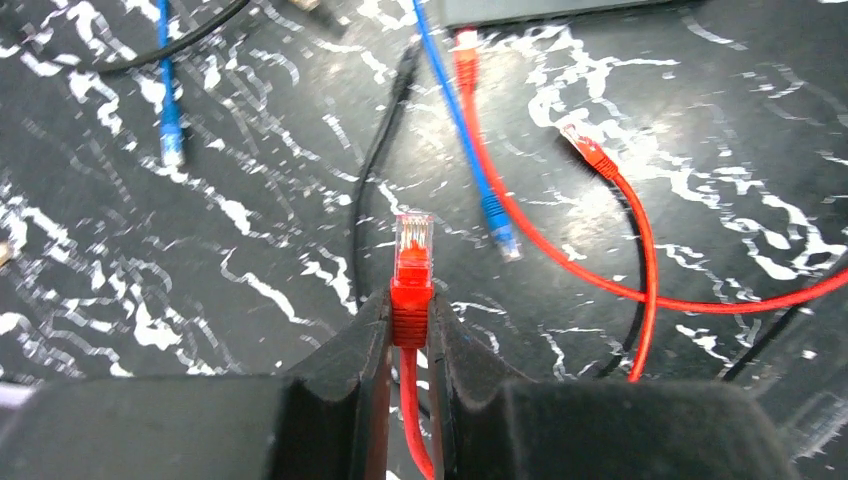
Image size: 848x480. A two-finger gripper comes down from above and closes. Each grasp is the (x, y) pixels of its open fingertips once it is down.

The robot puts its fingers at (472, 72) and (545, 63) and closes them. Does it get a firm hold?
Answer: No

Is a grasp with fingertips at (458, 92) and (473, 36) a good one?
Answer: No

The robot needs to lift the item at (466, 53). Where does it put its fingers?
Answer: [[439, 75], [493, 70]]

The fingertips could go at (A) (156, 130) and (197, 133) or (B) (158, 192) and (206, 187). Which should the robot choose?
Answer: A

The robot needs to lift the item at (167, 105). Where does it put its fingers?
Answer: [[155, 120], [195, 118]]

